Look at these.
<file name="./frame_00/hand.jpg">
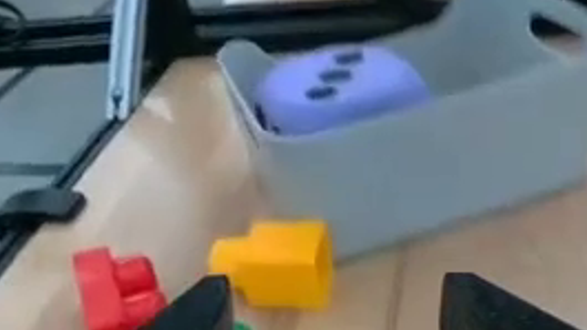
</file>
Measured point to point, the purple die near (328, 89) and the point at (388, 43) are 13.5 cm apart.
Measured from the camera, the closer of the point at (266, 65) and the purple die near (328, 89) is the purple die near (328, 89).
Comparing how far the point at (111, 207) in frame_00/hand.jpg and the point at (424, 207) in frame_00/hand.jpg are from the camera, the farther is the point at (111, 207) in frame_00/hand.jpg.
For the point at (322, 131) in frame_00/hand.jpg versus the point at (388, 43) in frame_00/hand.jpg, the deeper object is the point at (388, 43) in frame_00/hand.jpg.
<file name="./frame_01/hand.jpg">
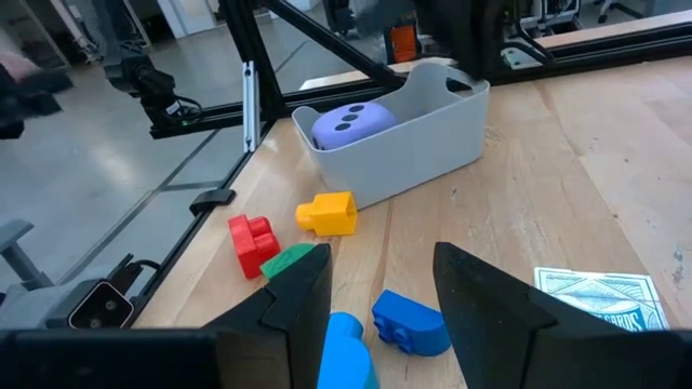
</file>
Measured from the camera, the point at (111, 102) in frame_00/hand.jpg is 56.5 cm away.
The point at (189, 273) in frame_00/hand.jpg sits 38.6 cm from the camera.
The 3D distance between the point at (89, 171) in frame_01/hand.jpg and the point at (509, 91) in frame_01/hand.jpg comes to 338.9 cm.
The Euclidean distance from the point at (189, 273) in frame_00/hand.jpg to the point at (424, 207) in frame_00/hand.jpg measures 13.0 cm.
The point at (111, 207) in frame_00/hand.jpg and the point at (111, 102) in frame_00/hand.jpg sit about 13.8 cm from each other.
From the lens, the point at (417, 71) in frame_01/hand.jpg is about 45.5 cm away.
